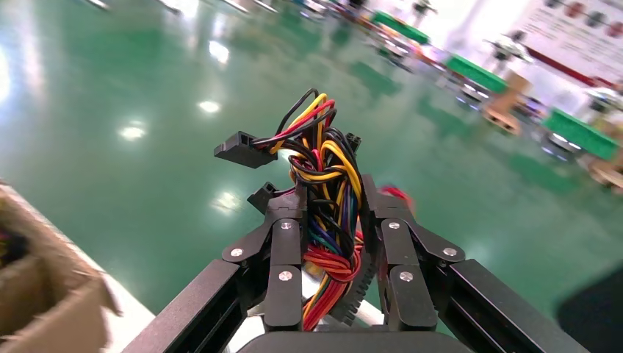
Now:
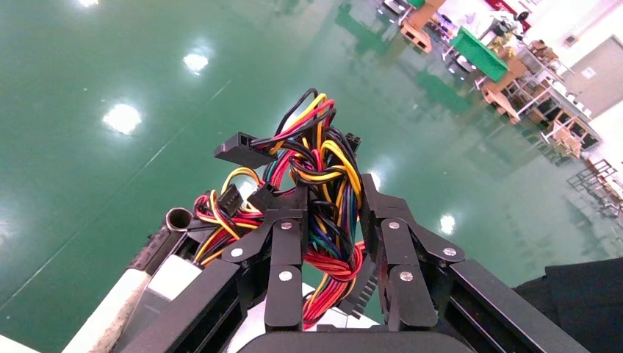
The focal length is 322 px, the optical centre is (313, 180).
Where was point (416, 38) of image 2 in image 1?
[501, 122]
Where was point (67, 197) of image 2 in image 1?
[192, 259]
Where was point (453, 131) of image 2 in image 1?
[555, 213]
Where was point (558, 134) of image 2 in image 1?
out of view
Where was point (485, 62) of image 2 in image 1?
[589, 140]
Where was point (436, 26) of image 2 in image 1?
[523, 108]
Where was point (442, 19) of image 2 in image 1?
[530, 101]
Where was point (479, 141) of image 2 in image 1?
[592, 225]
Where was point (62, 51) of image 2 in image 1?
[200, 150]
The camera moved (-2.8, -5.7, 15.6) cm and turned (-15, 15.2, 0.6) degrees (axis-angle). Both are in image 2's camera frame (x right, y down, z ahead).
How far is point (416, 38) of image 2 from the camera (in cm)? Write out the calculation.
In image 1: (501, 122)
Lens distortion: small
With the camera's turn undone = (501, 122) rotated by (15, -15.2, -0.6) degrees = (409, 39)
Shift in x = 409 - 416 = -7 px, too small to triangulate
Depth by eye ~ 438.4 cm
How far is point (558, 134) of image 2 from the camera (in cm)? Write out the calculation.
In image 1: out of view, so can't triangulate
Depth by eye ~ 506.5 cm
